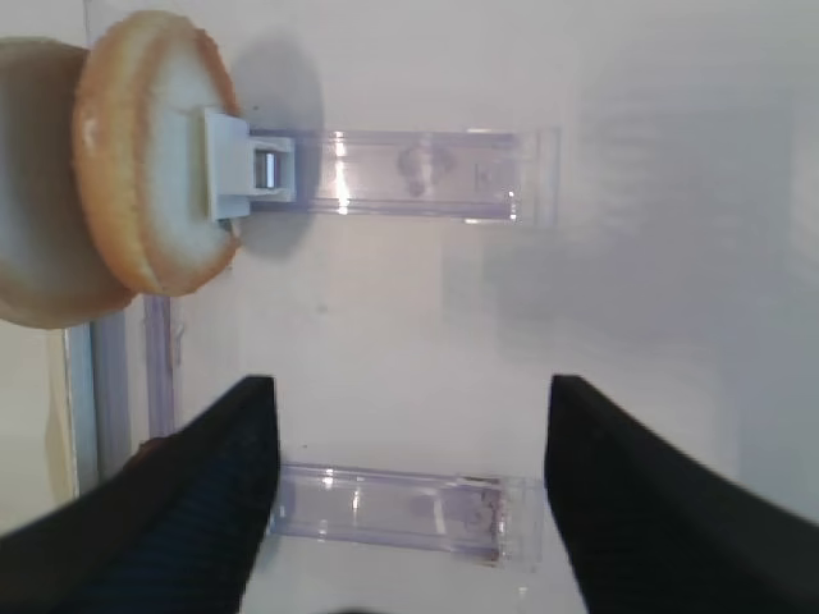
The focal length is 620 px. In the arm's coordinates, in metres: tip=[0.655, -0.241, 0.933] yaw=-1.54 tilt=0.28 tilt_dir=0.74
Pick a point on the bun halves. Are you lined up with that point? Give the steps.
Bun halves: pixel (154, 168)
Going straight down, the gripper lands at: (471, 292)
Error right in the image ≈ -0.088 m
Error up in the image ≈ 0.048 m
Image right, in the arm's axes = (cos(yaw), sin(yaw)) = (cos(-1.54), sin(-1.54)) = (0.031, -1.000)
Image up, in the arm's axes = (-sin(yaw), cos(yaw)) = (1.000, 0.031)
Move = error right × image right + error up × image up = -0.088 × (0.031, -1.000) + 0.048 × (1.000, 0.031) = (0.045, 0.089) m
Goal = tip + move = (0.655, -0.241) + (0.045, 0.089) = (0.700, -0.152) m
Distance to move = √(0.045² + 0.089²) = 0.100 m
Lined up (within 0.02 m)? 0.100 ≥ 0.02, so no
